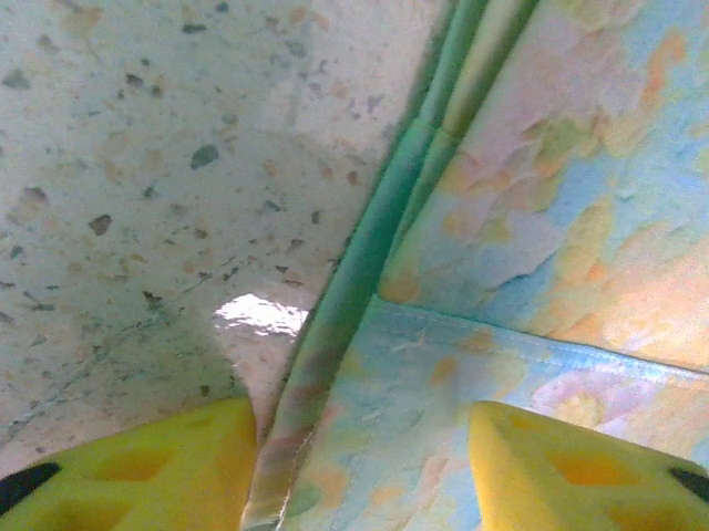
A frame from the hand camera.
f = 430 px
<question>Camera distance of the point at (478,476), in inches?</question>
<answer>3.4 in</answer>
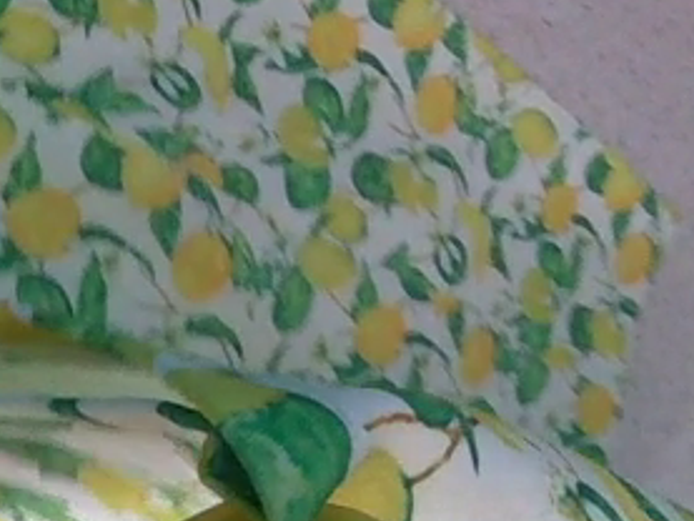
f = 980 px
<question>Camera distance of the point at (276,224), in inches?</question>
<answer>13.9 in</answer>
